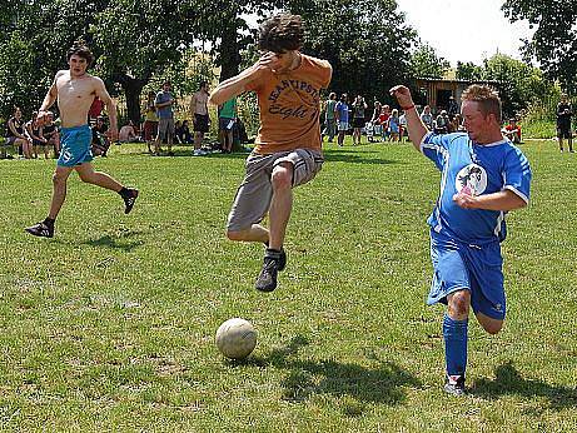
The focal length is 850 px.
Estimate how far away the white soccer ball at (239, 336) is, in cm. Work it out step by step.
Edge pixels: (215, 338), (257, 338)
Real span ≈ 26.6 cm
Apparent span = 257 − 215 = 42 px
Depth = focal length × real span / apparent span = 850 × 26.6 / 42 = 538.3 cm
